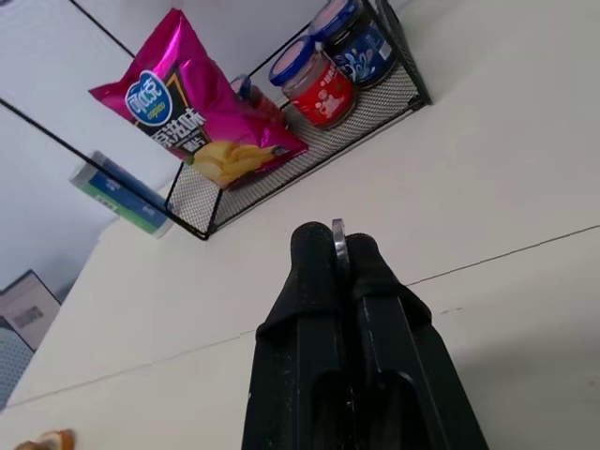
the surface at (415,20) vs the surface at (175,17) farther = surface at (415,20)
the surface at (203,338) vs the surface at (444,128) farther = surface at (203,338)
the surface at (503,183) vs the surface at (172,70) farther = surface at (172,70)
